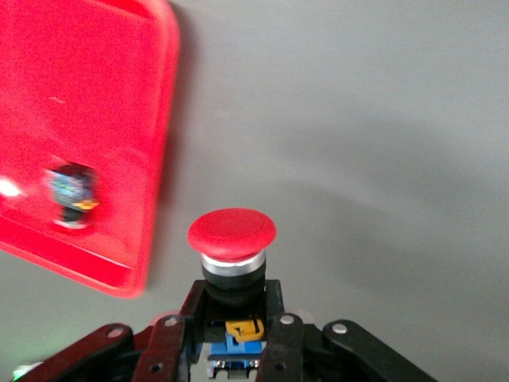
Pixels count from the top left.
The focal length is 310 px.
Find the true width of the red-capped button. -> 36 mm.
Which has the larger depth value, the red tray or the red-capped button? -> The red tray.
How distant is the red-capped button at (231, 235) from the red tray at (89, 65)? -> 256 mm.
